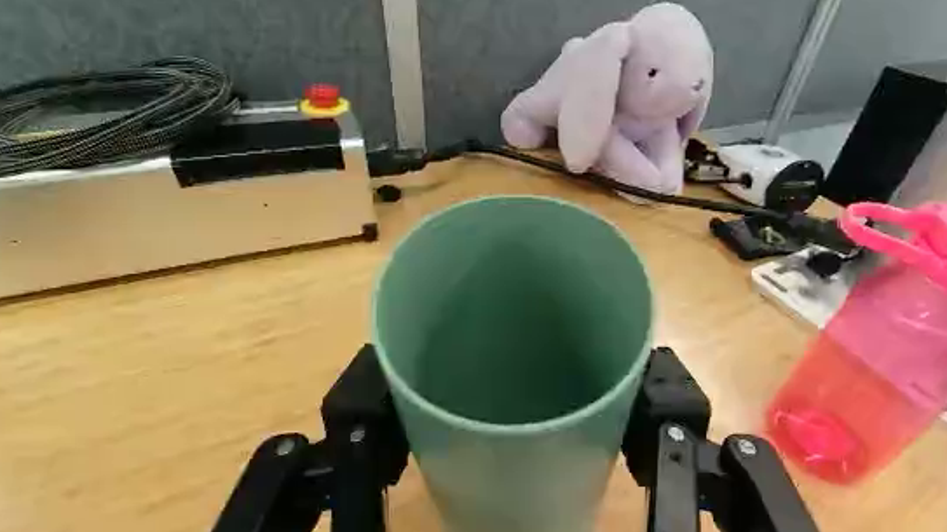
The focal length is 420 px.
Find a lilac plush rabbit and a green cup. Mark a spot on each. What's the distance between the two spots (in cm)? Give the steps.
Lilac plush rabbit: pixel (658, 86), depth ≈ 43.4 cm
Green cup: pixel (524, 506), depth ≈ 10.9 cm
Gap in the image plane ≈ 27.8 cm
Depth gap = 43.4 - 10.9 = 32.5 cm
Total distance = √(gap in the image plane² + depth gap²) = √(27.8² + 32.5²) = 42.8 cm
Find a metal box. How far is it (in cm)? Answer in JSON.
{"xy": [138, 227], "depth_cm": 31.7}
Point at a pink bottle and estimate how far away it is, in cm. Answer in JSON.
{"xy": [904, 347], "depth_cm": 20.0}
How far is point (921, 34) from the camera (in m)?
1.06
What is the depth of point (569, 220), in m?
0.13
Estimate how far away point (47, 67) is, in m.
0.38
